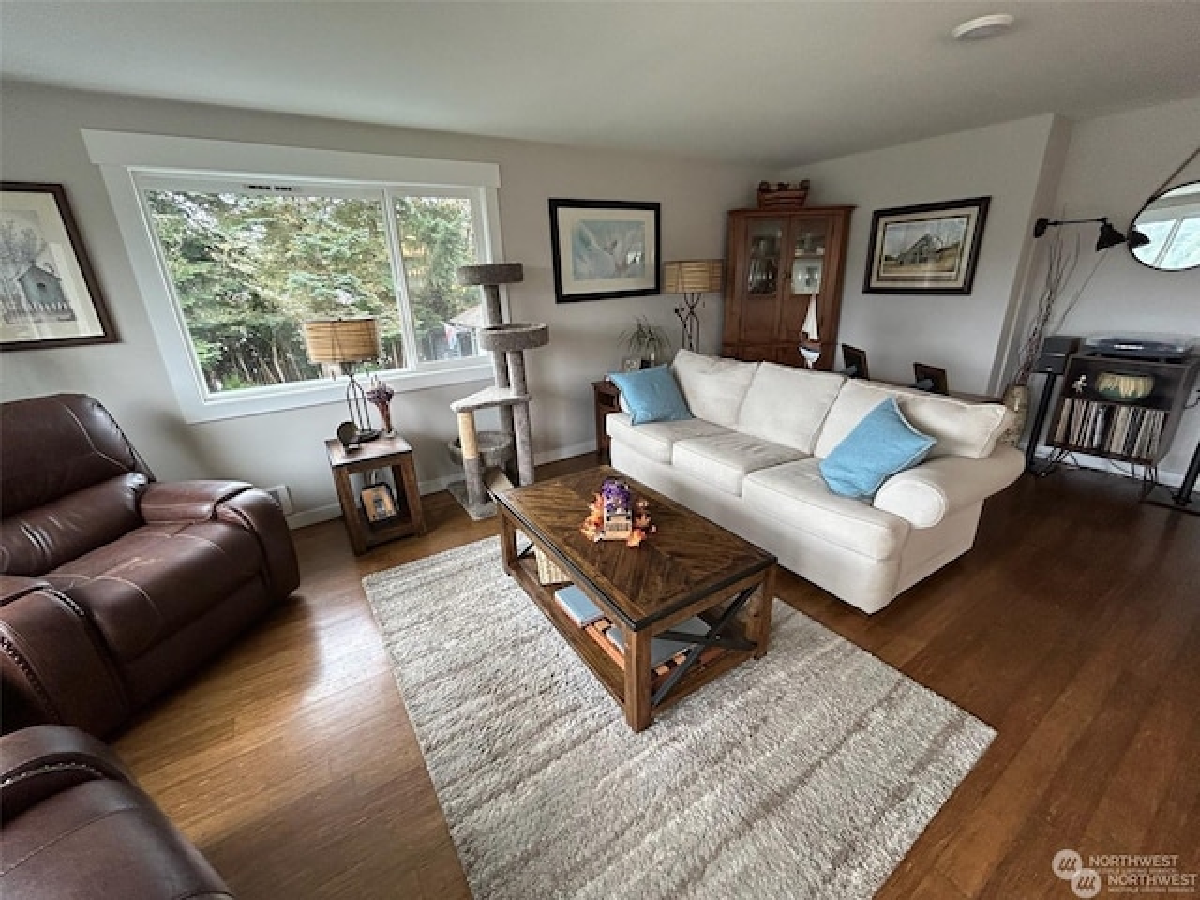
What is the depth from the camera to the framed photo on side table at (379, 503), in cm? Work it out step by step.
Opposite edges: (373, 484), (383, 521)
Real size across the view ~ 21.6 cm
Apparent size = sqrt((383 - 373)**2 + (521 - 484)**2) = 38 px
Focal length ~ 480 px
Distance from the camera = focal length * real size / apparent size = 480 * 21.6 / 38 = 272.8 cm
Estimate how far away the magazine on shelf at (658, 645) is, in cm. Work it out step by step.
Opposite edges: (606, 638), (709, 627)
Real size across the view ~ 36.2 cm
Apparent size = sqrt((709 - 606)**2 + (638 - 627)**2) = 104 px
Distance from the camera = focal length * real size / apparent size = 480 * 36.2 / 104 = 167.1 cm
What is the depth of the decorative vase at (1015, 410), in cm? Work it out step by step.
Opposite edges: (1017, 384), (1014, 444)
Real size across the view ~ 35.5 cm
Apparent size = sqrt((1017 - 1014)**2 + (444 - 384)**2) = 60 px
Distance from the camera = focal length * real size / apparent size = 480 * 35.5 / 60 = 284.0 cm
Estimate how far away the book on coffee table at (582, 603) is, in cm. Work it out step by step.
Opposite edges: (561, 587), (594, 623)
Real size across the view ~ 18.6 cm
Apparent size = sqrt((594 - 561)**2 + (623 - 587)**2) = 49 px
Distance from the camera = focal length * real size / apparent size = 480 * 18.6 / 49 = 182.2 cm
